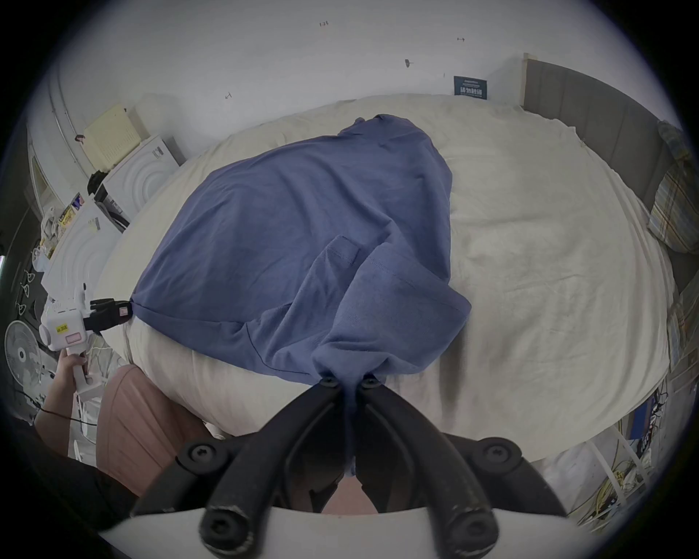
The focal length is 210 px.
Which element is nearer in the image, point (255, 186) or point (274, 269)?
point (274, 269)

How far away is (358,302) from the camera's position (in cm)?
13.7

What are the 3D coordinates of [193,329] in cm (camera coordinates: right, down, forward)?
(-20.2, 6.5, 21.4)

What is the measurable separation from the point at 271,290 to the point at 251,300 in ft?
0.094

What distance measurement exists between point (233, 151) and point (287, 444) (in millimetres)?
862

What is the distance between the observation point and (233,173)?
420mm

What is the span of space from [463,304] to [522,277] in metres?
0.096

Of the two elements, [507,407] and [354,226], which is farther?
[354,226]

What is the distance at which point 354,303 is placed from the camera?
13.7 cm

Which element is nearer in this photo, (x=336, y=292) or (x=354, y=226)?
(x=336, y=292)

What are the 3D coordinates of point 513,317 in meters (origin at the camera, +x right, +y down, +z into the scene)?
(0.154, 0.035, 0.153)

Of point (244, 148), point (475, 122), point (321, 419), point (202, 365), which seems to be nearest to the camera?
point (321, 419)

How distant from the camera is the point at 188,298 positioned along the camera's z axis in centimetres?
24.4

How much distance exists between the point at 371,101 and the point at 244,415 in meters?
1.006

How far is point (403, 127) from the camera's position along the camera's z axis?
309 millimetres

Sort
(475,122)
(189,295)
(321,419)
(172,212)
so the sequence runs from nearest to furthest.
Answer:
(321,419), (189,295), (475,122), (172,212)

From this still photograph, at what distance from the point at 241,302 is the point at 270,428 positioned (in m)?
0.196

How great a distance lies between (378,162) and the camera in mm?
292

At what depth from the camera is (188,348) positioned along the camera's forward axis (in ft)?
0.685

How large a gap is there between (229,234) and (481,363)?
360 millimetres

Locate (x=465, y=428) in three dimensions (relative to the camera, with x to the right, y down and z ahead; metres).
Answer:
(0.092, 0.118, 0.119)

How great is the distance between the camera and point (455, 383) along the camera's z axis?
0.460 feet

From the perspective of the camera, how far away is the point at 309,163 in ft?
1.090
